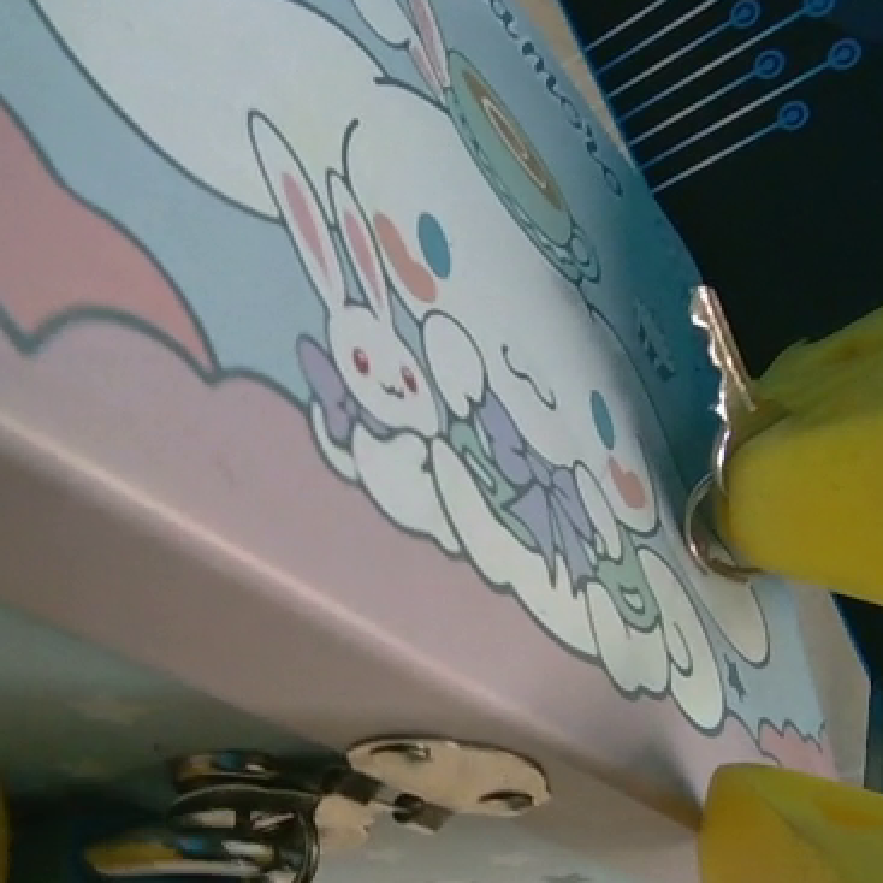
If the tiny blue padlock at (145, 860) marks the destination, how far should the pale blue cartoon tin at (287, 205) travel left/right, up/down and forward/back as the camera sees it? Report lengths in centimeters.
left 1.5 centimetres, down 5.9 centimetres, forward 2.0 centimetres
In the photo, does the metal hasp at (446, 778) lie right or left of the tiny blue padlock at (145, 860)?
right
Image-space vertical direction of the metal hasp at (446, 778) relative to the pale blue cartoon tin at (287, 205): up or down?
down
